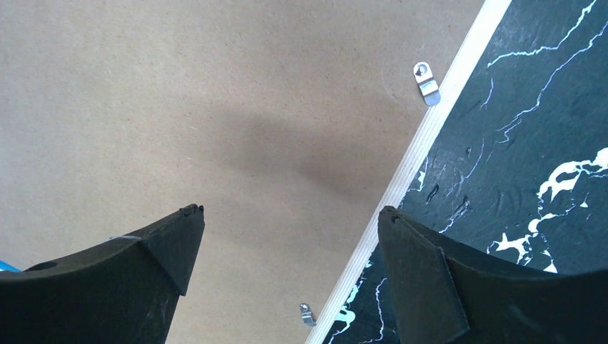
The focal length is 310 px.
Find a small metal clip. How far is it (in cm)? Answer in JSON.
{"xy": [423, 74], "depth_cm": 15.9}
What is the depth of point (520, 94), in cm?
16.9
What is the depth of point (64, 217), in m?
0.253
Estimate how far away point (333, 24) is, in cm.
16.1
